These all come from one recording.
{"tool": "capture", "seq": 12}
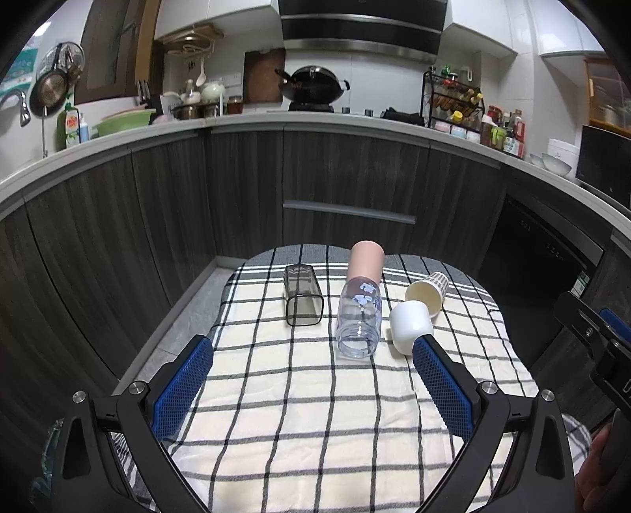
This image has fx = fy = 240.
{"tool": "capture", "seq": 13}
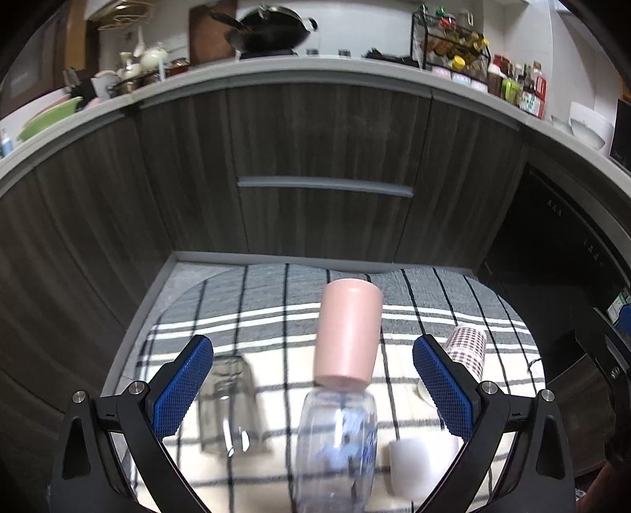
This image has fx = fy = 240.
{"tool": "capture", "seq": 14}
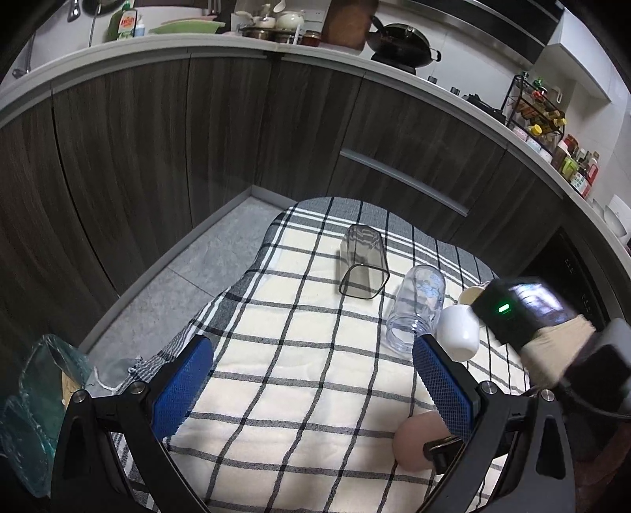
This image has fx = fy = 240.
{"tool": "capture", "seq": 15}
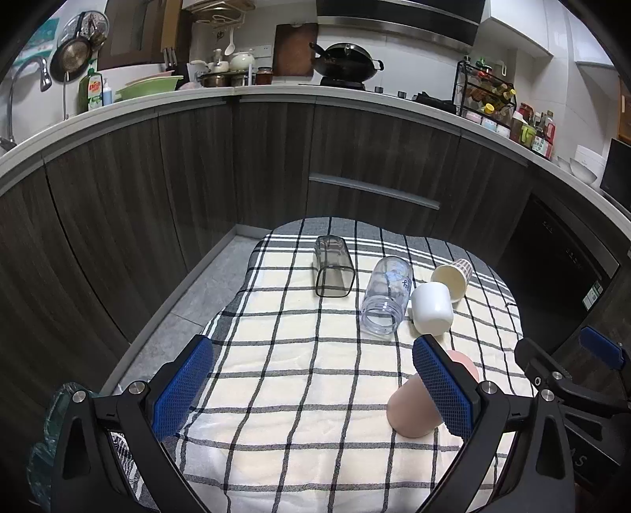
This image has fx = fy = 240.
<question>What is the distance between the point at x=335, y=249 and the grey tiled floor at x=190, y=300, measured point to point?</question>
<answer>83.3 cm</answer>
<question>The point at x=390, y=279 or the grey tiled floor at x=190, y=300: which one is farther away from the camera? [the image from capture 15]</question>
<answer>the grey tiled floor at x=190, y=300</answer>
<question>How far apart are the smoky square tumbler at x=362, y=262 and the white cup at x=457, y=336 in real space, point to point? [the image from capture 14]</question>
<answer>16.3 cm</answer>
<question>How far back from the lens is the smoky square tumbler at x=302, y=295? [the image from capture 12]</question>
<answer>35.3 cm</answer>
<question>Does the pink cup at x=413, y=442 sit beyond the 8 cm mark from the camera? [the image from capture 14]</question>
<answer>yes</answer>
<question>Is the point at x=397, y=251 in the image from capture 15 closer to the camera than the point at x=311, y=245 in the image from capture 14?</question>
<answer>no</answer>
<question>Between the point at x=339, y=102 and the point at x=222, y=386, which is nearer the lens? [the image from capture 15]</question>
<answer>the point at x=222, y=386</answer>
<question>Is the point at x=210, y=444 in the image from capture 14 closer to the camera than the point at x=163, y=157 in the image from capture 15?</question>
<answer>yes</answer>
